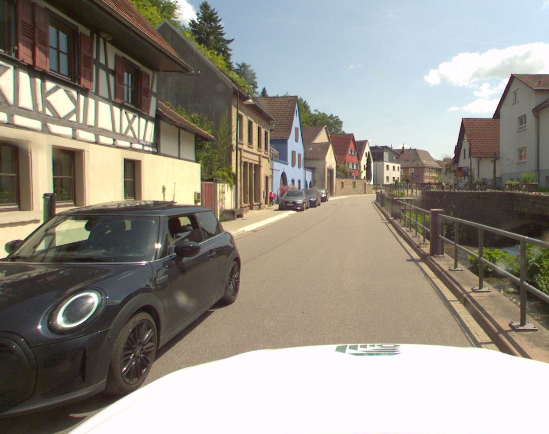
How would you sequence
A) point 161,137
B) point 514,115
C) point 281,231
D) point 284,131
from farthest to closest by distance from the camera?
1. point 284,131
2. point 514,115
3. point 281,231
4. point 161,137

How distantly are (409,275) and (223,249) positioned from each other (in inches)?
151

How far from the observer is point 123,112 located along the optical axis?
11.6m

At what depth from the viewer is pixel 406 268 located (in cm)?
804

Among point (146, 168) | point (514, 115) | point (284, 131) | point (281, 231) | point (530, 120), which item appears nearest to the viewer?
point (146, 168)

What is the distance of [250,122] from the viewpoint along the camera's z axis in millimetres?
27370

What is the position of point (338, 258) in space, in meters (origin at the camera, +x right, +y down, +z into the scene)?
(1.59, 0.99, 9.60)

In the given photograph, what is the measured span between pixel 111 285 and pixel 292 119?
135 ft

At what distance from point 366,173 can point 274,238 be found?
2613 inches

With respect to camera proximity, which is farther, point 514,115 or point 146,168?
point 514,115

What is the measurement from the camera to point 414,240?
39.1ft

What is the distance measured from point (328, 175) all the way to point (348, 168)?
9576 millimetres

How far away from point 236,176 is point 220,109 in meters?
3.77

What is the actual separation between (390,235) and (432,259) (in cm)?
595

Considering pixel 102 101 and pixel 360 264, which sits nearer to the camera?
pixel 360 264

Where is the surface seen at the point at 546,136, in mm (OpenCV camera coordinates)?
(20108, -5814, 25629)

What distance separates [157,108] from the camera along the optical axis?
13.7 m

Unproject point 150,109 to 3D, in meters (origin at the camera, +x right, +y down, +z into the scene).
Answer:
(-3.63, -3.28, 13.13)

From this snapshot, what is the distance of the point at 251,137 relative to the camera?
27377 mm

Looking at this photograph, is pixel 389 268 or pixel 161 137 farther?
pixel 161 137

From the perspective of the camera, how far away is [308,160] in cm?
5739

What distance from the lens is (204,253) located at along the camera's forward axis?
16.0 ft

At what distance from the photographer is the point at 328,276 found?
753 cm
